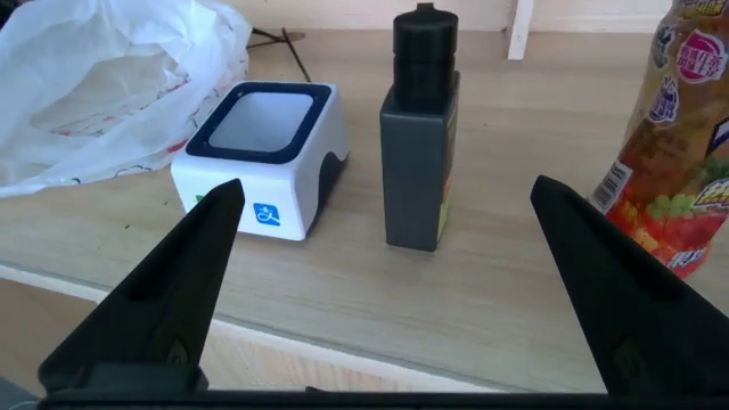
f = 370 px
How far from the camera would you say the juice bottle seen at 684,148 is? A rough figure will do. 16 cm
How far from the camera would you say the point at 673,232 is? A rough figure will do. 18 cm
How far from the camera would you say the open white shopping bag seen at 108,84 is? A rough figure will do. 50 cm
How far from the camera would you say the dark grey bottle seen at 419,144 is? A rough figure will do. 19 cm
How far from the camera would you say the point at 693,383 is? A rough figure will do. 6 cm
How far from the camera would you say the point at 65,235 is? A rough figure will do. 30 cm
